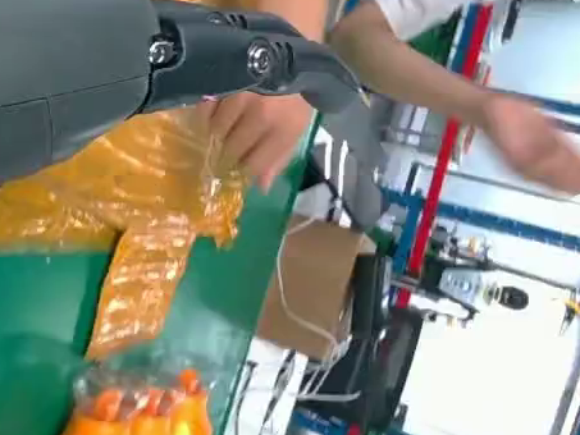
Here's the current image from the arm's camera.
### Distance of the point at (327, 209) relative to the point at (233, 234) (centimeters)?
26.2 cm

### I need to know: is the point at (351, 206) over 200 cm from the camera? Yes or no?
no

### What depth does the camera see the point at (327, 209) at (centimeters)?
85.5 cm

